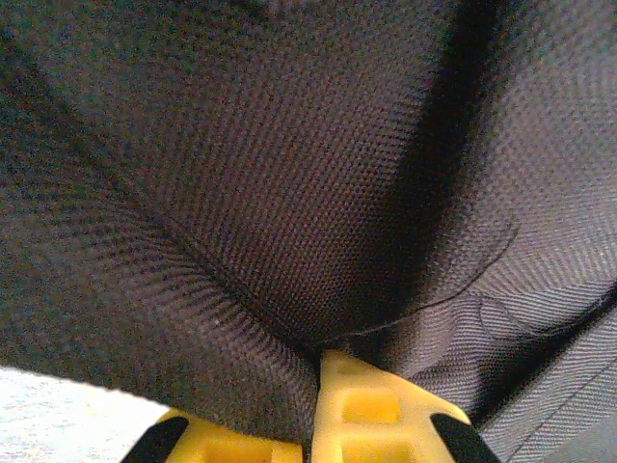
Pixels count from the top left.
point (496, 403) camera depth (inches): 4.5
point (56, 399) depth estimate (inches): 6.5
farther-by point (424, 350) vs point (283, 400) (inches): 0.8
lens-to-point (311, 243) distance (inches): 3.1
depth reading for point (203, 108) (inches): 2.5
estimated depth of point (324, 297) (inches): 3.3
